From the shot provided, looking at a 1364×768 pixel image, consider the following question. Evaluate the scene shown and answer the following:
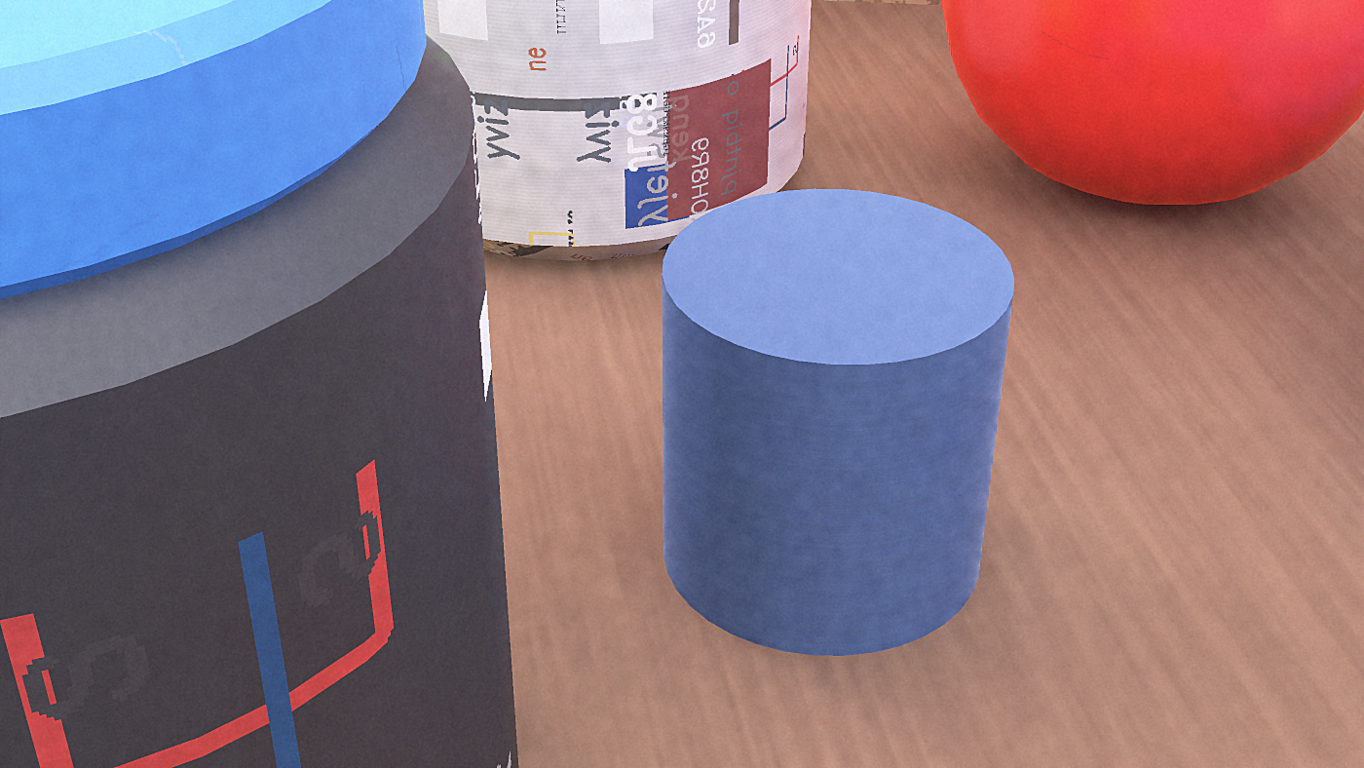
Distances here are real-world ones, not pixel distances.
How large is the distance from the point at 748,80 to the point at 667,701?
113 millimetres

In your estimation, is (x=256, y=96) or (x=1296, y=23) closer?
(x=256, y=96)

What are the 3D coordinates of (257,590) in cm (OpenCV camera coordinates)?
(-3.0, 1.5, 12.7)

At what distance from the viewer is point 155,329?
0.375 ft

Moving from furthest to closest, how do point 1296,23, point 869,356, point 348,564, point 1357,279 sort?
1. point 1357,279
2. point 1296,23
3. point 869,356
4. point 348,564

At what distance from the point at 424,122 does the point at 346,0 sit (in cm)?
1.8

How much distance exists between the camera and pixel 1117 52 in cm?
26.7

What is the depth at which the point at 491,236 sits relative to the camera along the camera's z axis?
0.924 ft

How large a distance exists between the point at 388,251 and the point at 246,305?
0.012 metres

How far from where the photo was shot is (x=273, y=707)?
133 millimetres

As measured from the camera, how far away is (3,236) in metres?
0.107

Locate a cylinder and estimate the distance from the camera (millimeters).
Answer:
[830,416], 191 millimeters

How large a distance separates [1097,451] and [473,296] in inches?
4.96

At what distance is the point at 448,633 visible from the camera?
150 mm

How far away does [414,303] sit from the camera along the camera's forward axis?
5.18 inches

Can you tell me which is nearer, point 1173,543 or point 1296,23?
point 1173,543

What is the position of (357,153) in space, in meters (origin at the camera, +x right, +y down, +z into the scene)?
(-0.024, -0.017, 0.129)

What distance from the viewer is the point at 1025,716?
20.2 cm
